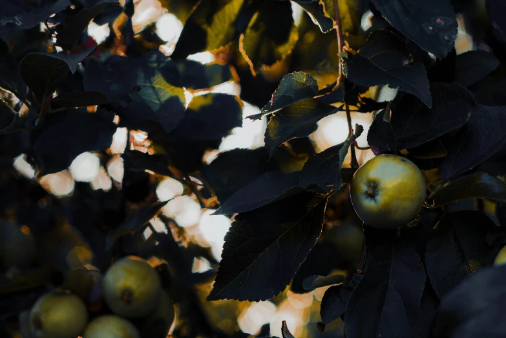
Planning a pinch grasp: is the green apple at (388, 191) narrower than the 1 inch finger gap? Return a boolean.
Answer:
false
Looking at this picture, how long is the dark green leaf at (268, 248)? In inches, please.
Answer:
4.3 inches
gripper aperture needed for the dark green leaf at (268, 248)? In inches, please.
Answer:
2.3 inches
